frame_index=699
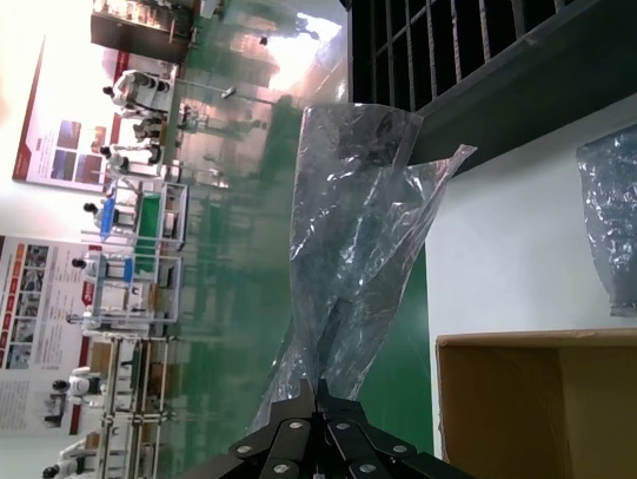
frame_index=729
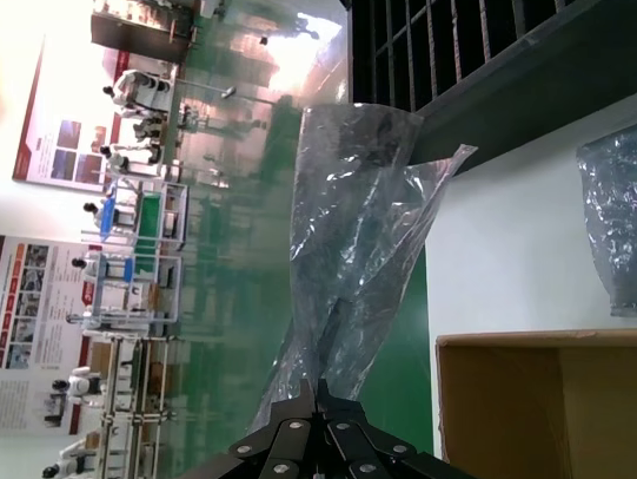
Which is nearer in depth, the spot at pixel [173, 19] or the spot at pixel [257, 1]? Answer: The spot at pixel [257, 1].
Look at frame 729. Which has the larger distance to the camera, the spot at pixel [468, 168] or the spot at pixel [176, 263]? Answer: The spot at pixel [176, 263].
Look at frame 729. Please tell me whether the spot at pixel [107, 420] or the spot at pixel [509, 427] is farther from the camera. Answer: The spot at pixel [107, 420].
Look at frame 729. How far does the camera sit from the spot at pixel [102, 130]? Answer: 6.96 meters.
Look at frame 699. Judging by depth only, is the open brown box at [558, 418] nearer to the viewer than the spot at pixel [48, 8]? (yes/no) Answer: Yes.
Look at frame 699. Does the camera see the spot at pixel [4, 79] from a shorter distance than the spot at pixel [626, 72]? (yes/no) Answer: No.
